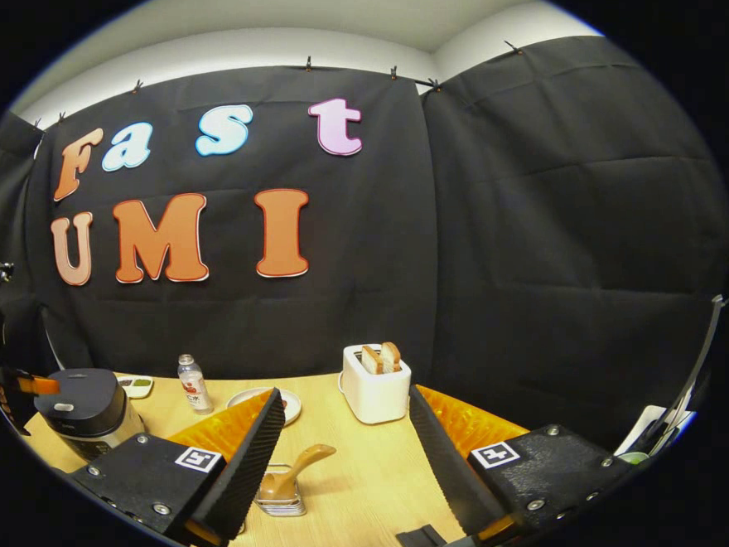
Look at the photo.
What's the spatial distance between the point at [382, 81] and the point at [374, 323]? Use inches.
About 43.7 inches.

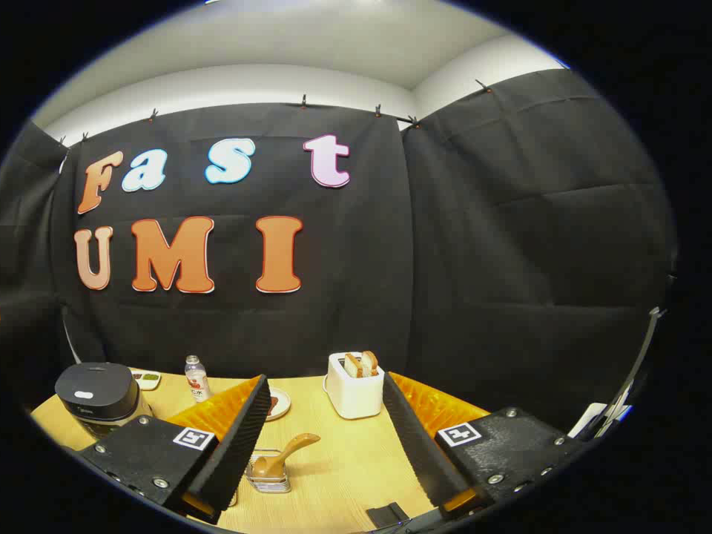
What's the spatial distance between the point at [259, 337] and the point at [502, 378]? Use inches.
About 34.6 inches.

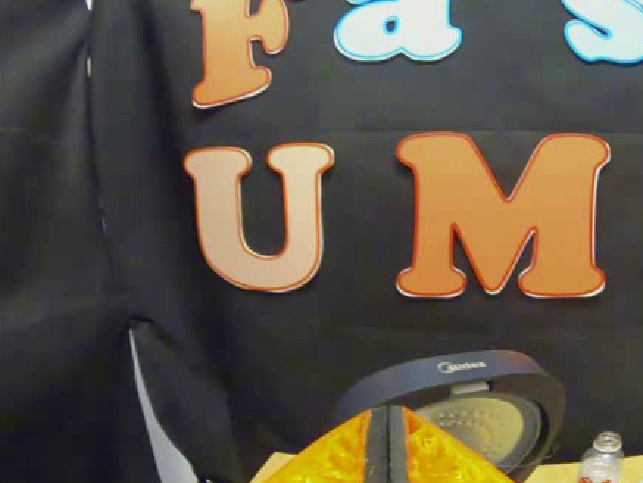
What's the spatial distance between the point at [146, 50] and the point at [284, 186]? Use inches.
About 20.4 inches.

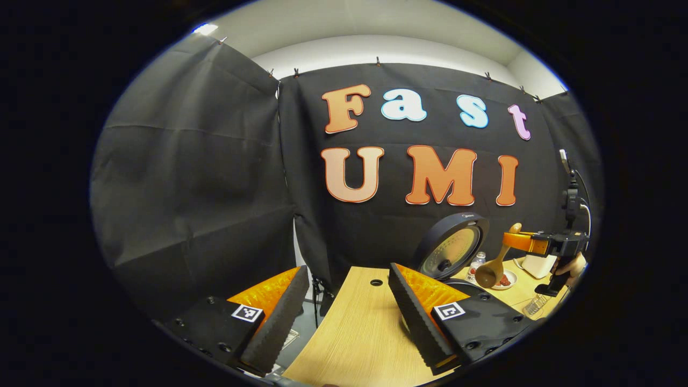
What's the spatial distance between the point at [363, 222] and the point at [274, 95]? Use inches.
About 40.6 inches.

